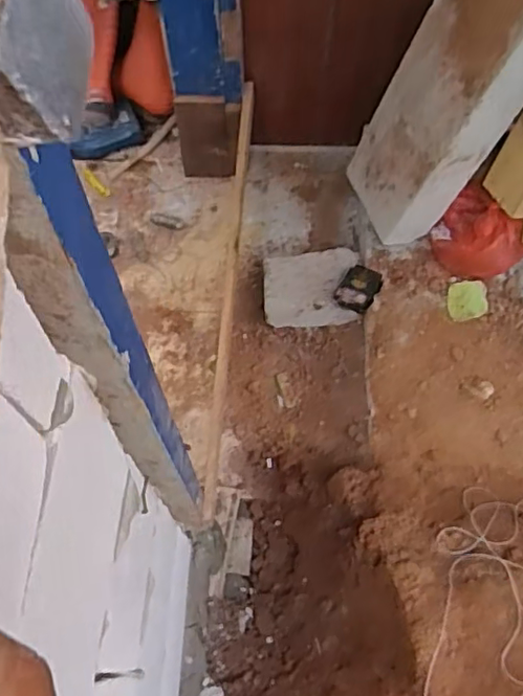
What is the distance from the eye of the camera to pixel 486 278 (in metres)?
1.277

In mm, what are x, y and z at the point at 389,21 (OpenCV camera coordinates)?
(254, -647, 1296)

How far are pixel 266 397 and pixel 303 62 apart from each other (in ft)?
2.383

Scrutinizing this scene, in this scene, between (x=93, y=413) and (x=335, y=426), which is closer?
(x=93, y=413)

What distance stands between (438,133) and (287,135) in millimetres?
531

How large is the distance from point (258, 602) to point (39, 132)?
1.151 metres

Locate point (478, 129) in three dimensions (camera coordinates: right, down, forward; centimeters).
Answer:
(35.7, -35.9, 106.1)

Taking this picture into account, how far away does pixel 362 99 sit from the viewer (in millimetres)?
1458

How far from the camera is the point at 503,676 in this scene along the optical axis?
30.12 inches

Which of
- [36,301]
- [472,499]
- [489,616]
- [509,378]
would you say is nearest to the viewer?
[36,301]

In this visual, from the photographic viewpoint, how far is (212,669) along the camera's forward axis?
1.062 metres

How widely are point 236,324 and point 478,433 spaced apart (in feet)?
1.741

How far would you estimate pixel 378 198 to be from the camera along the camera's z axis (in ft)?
4.169

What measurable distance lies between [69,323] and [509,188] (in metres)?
1.027

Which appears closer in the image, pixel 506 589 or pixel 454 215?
pixel 506 589

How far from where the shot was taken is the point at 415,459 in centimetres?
111.6

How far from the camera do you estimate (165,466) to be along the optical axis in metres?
0.659

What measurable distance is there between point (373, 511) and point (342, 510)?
70mm

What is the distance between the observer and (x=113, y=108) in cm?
150.3

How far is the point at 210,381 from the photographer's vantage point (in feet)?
4.236

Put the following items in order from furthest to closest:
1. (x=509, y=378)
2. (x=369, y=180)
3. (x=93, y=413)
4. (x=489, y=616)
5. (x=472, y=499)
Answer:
(x=369, y=180), (x=509, y=378), (x=472, y=499), (x=489, y=616), (x=93, y=413)

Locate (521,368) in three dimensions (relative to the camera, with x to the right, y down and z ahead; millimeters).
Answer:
(485, 40, 1175)

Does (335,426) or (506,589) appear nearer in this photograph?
(506,589)
